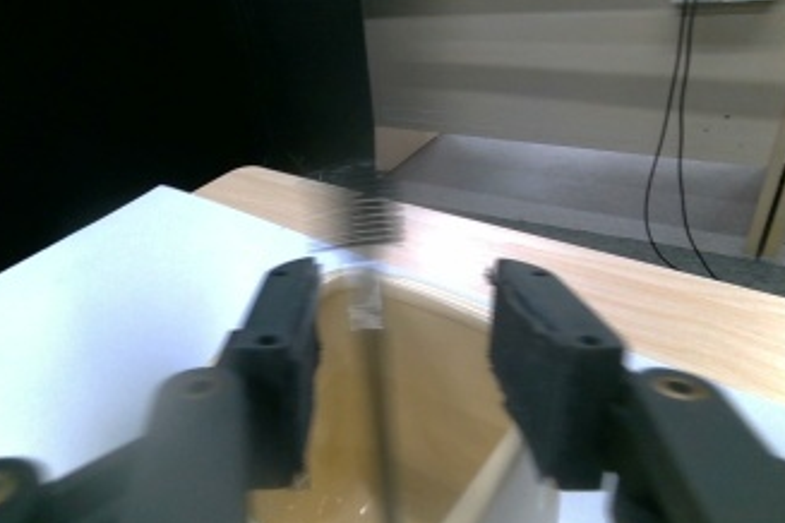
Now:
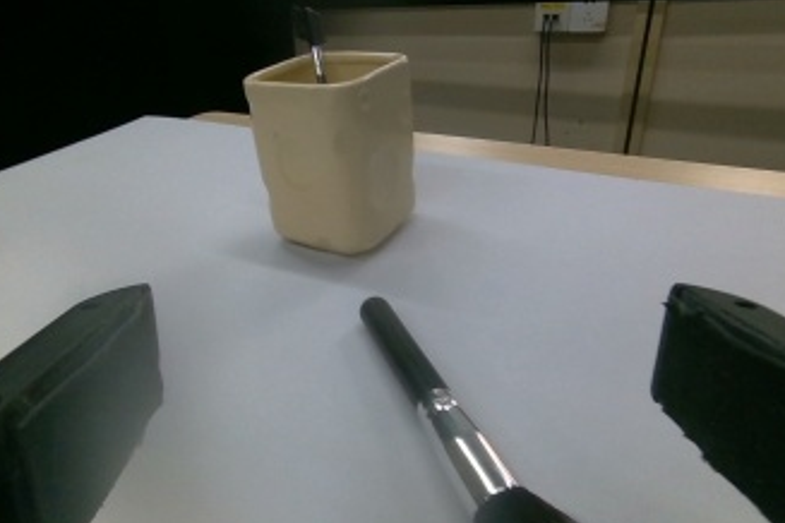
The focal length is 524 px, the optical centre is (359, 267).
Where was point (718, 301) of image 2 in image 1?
on the gripper
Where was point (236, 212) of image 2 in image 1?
hidden
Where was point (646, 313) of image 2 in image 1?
out of view
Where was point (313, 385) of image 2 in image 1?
out of view
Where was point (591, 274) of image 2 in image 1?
out of view
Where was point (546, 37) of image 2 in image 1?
[689, 9]
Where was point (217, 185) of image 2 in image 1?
hidden
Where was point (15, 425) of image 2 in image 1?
on the gripper
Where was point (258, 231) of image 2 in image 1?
out of view
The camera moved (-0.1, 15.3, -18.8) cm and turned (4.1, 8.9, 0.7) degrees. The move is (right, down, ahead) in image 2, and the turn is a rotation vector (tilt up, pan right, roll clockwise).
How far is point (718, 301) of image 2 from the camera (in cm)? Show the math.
In image 1: it moves with the camera, so can't triangulate
Depth by eye: about 7.3 cm
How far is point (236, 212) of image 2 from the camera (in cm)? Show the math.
In image 1: hidden, so can't triangulate
Depth by eye: about 40.9 cm
